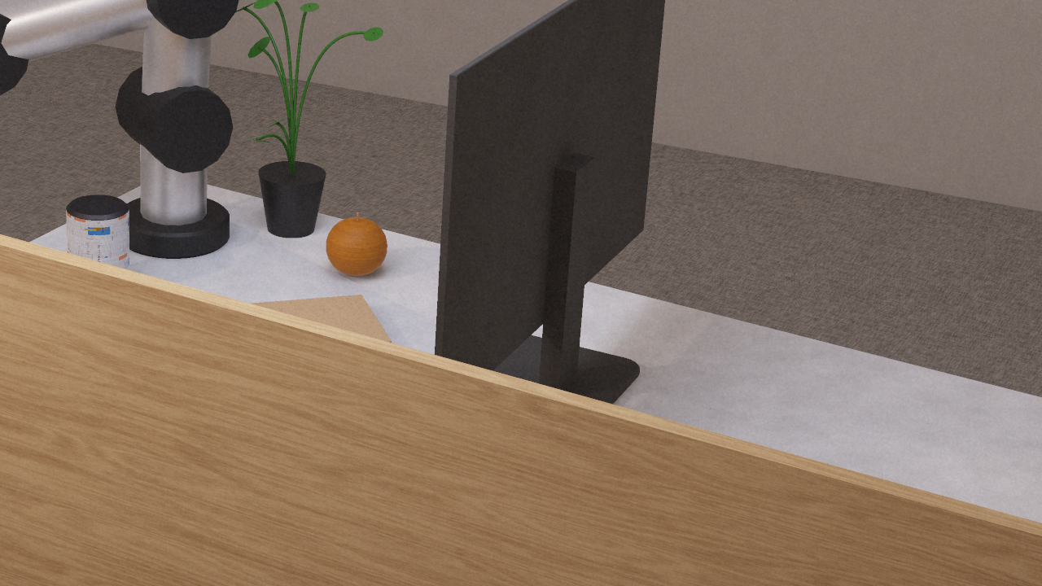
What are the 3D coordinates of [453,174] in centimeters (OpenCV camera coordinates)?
(-6.5, -11.4, 211.1)

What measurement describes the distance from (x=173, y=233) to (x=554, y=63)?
679 mm

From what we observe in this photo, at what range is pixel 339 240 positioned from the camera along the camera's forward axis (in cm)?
272.8

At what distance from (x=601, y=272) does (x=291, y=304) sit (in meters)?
2.330

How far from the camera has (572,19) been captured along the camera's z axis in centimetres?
232.3

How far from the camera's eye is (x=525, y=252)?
2.345 metres

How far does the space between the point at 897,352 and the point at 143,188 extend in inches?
88.32

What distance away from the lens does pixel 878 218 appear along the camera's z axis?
17.438 ft

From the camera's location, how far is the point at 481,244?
7.285ft

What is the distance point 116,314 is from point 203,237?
0.793 metres

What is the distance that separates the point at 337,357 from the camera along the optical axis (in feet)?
6.216

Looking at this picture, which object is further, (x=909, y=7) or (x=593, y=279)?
(x=909, y=7)

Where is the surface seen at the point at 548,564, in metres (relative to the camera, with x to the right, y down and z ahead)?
(0.023, 0.231, 1.869)

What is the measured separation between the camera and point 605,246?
2593 millimetres

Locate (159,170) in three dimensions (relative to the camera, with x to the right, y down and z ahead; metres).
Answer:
(-0.453, -0.153, 2.758)

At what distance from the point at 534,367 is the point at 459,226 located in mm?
416

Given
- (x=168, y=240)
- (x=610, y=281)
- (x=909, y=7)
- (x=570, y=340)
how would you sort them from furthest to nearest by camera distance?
1. (x=909, y=7)
2. (x=610, y=281)
3. (x=168, y=240)
4. (x=570, y=340)

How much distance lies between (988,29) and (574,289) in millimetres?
3126

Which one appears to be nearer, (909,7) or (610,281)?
(610,281)

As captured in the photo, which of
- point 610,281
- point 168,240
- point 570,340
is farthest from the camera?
point 610,281

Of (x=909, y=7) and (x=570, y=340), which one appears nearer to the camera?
(x=570, y=340)

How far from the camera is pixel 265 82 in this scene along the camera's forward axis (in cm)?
594.0

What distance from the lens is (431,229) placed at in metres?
5.072
